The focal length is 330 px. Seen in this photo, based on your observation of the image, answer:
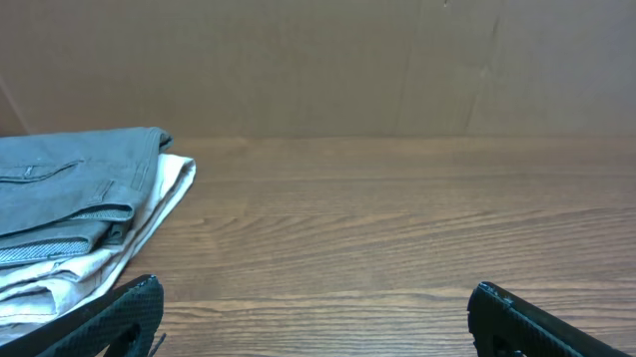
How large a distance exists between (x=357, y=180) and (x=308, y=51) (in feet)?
0.757

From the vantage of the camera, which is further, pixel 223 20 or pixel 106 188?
pixel 223 20

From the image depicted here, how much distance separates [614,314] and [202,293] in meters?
0.377

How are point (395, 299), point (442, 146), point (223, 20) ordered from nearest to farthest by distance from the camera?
point (395, 299), point (223, 20), point (442, 146)

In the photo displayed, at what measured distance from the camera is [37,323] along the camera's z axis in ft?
0.830

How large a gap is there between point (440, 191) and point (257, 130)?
1.098ft

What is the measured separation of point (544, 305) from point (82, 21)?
0.685m

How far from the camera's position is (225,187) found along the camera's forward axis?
450 mm

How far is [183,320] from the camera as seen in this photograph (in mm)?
271

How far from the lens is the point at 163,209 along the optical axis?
1.279ft

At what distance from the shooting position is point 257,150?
21.94 inches

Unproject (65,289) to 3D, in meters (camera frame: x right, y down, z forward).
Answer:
(-0.199, 0.088, 0.252)

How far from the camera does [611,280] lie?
1.073ft

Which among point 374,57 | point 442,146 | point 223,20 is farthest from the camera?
point 442,146

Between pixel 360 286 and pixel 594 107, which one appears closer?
pixel 360 286

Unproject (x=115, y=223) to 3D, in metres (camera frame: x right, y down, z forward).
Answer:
(-0.185, 0.041, 0.294)

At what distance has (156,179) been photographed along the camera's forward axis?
0.373m

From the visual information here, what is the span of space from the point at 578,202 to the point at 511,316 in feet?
1.617

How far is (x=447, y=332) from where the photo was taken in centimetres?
27.0

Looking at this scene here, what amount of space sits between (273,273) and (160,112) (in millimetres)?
394

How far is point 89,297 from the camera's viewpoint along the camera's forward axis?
27.3 cm

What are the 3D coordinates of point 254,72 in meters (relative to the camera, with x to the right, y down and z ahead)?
(-0.107, -0.177, 0.540)

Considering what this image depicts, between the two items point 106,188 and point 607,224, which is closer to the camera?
point 106,188
